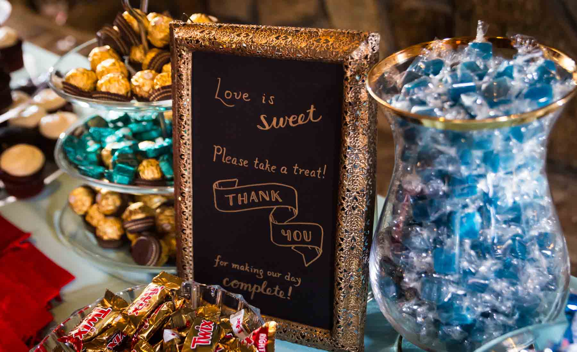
[request] If I'm looking through this camera, how far away is the gold twix wrapper seen at (96, 321)?
[reply] Around 693 mm.
